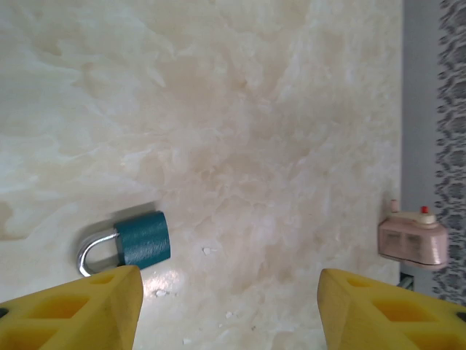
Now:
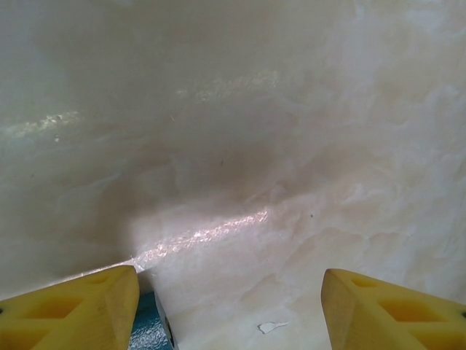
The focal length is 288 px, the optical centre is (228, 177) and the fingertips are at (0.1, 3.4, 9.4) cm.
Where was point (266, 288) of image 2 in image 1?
[206, 224]
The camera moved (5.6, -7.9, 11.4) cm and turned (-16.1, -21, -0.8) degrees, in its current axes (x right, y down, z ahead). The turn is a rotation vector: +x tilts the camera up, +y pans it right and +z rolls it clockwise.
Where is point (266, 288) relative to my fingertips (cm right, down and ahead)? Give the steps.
Match in image 1: (206, 224)
Lens distortion: small
Corrected for the turn = (206, 224) rotated by (16.1, 21, 0.8) degrees = (314, 142)
Parallax in y = 142 - 288 = -146 px
Pixels from centre = 142 - 177 = -35 px
Depth = (focal length * move down - pixels from centre * move ahead) / parallax = (288 * (-7.9) - (-35) * 11.4) / (-146) = (-2275.2 - (-399)) / (-146) = -1876.2 / (-146) = 12.9 cm
Right of the camera = (x - centre x) * depth / focal length = (266 - 228) * 12.9 / 288 = 1.7 cm
Down from the camera = (y - centre y) * depth / focal length = (288 - 177) * 12.9 / 288 = 5.0 cm
Offset = (right, down, depth) - fingertips = (1.7, 5.0, 12.9) - (0.1, 3.4, 9.4) = (1.6, 1.6, 3.5) cm
Between the fingers? no
